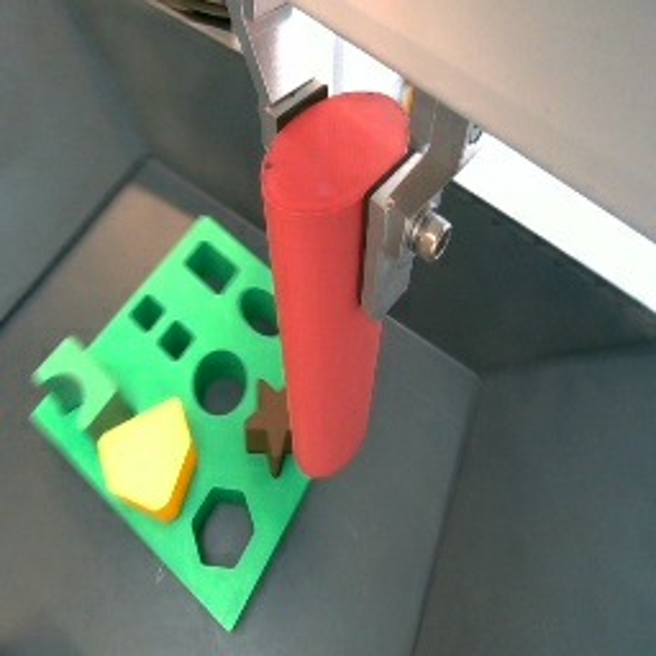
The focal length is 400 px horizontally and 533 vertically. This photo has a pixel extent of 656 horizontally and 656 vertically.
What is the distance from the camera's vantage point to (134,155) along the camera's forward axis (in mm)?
535

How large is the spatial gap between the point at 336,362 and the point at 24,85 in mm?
497

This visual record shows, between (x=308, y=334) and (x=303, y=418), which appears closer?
(x=308, y=334)

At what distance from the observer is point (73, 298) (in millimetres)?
456

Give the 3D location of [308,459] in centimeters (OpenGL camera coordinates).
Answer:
(-0.6, -5.4, -21.6)

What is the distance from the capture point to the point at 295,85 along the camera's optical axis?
132 millimetres

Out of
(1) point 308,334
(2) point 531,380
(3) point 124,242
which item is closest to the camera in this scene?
(1) point 308,334

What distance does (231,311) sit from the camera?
1.384ft

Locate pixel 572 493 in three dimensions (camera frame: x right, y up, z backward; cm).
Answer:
(22.5, -11.1, -35.3)

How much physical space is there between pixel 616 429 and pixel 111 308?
1.722 ft

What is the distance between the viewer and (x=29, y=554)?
0.359 metres

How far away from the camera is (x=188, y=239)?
448mm

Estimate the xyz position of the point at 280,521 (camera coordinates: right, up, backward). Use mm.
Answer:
(-35, -128, -351)

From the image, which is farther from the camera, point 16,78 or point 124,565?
point 16,78

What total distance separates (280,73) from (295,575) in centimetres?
34.9

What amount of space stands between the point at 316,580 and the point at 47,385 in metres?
0.271

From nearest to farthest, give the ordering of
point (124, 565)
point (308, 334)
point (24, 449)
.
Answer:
point (308, 334)
point (124, 565)
point (24, 449)

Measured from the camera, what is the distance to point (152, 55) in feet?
1.538

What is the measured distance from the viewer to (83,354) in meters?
0.330

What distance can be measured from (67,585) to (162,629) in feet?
0.296

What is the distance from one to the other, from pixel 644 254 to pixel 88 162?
2.576ft

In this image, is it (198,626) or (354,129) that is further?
(198,626)

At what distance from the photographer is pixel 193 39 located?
0.438m
